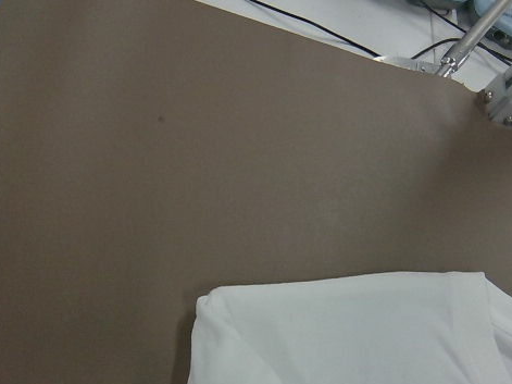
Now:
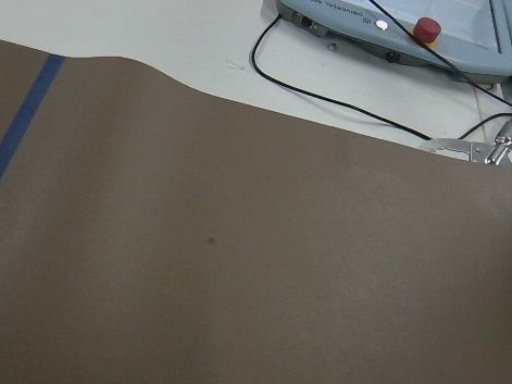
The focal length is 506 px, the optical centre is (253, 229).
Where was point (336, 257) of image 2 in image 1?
[272, 140]
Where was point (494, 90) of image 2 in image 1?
[449, 16]
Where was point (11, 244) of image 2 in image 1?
out of view
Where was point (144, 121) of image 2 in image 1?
[103, 10]
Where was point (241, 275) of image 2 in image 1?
[187, 149]
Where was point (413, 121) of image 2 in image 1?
[368, 40]
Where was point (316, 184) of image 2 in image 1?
[260, 78]
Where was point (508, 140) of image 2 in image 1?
[452, 61]
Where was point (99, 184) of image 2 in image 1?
[61, 63]
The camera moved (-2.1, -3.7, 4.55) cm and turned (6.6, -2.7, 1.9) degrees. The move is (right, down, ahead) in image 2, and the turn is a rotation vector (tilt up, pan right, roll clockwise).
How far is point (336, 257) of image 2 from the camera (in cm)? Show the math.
In image 1: (272, 140)
Lens distortion: small
With the camera's turn undone = (272, 140) rotated by (-6.6, 2.7, -1.9) degrees = (294, 198)
Disparity in y = 198 - 257 = -59 px
Pixels from centre = 198 - 229 = -31 px
Depth = (focal length * move down - pixels from centre * move ahead) / disparity = (506 * (-3.7) - (-31) * 4.55) / (-59) = (-1872.2 - (-141.05)) / (-59) = -1731.15 / (-59) = 29.3 cm
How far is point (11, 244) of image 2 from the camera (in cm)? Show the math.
In image 1: out of view, so can't triangulate
Depth ≈ 24.9 cm
